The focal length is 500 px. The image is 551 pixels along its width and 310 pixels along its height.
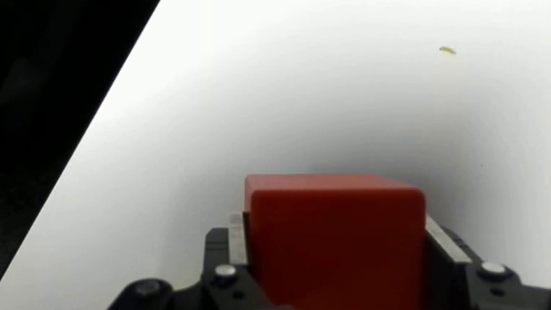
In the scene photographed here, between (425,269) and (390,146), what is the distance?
0.16 m

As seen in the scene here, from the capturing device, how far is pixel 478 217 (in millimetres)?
330

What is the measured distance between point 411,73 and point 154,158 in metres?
0.16

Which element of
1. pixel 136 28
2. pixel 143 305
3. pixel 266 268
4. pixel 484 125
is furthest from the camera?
pixel 136 28

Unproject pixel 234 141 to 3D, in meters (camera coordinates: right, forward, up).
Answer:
(-0.024, 0.291, 0.008)

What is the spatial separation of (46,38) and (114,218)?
0.71m

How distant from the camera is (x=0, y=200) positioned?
99.7 centimetres

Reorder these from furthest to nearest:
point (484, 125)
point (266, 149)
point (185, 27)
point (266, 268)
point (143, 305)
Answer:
point (484, 125) > point (266, 149) > point (185, 27) > point (266, 268) > point (143, 305)

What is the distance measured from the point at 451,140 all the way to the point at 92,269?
232 mm

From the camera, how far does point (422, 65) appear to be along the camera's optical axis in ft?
0.99

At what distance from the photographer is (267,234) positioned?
14.7 centimetres

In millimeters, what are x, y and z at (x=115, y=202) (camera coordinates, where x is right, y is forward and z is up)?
(-94, 284, -28)

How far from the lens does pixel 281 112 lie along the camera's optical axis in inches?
11.52

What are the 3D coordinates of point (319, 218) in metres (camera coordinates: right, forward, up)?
(0.013, 0.148, -0.019)

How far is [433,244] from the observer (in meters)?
0.15

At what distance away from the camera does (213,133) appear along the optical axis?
0.29 metres

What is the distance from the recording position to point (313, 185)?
0.16 meters

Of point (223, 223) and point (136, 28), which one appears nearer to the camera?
point (223, 223)

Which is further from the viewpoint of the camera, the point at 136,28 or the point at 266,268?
the point at 136,28

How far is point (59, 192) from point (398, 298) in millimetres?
206

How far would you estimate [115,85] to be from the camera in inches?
10.70

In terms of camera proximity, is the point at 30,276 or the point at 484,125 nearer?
the point at 30,276

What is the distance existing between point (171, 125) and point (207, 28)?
5.7 centimetres
